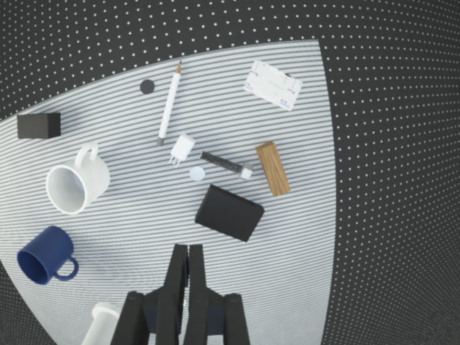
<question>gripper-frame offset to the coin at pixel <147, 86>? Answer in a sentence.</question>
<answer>That's 80 mm to the left, 124 mm up and 254 mm forward.</answer>
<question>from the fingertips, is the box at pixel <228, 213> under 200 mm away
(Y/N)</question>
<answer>N.</answer>
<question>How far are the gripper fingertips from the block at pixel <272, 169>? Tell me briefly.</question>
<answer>About 247 mm from the block at pixel <272, 169>.</answer>
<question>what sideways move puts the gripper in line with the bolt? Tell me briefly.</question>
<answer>Estimate: 51 mm to the right.</answer>
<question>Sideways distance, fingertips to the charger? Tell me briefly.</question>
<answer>Approximately 22 mm to the left.</answer>
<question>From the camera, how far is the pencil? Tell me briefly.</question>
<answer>Somewhere near 355 mm.</answer>
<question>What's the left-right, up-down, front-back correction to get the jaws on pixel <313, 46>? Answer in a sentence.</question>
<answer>Shift 192 mm to the right, 200 mm up and 247 mm forward.</answer>
